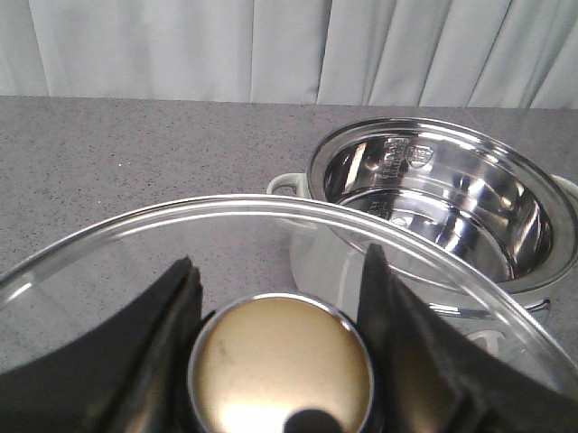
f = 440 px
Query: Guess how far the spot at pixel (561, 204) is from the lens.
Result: 389 millimeters
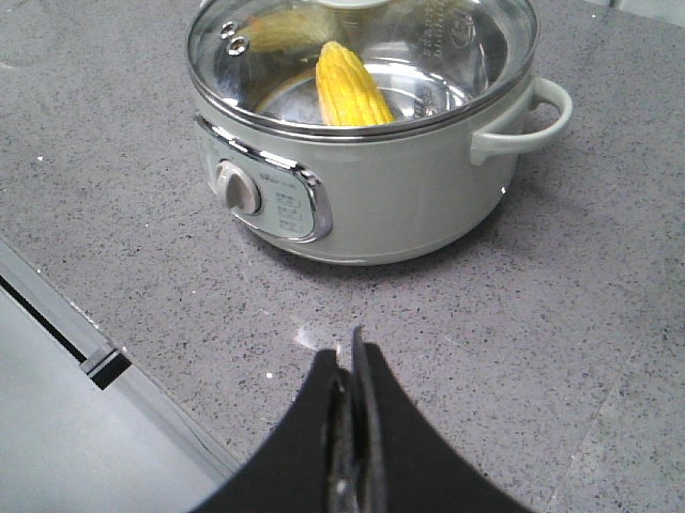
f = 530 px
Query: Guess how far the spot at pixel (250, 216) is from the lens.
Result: 368 millimeters
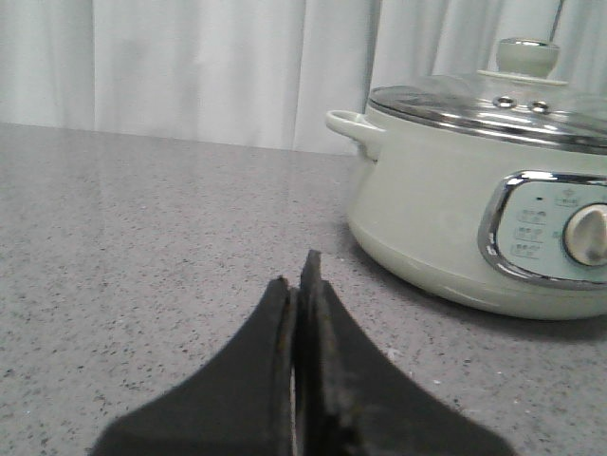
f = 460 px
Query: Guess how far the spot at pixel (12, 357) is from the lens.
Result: 247 millimeters
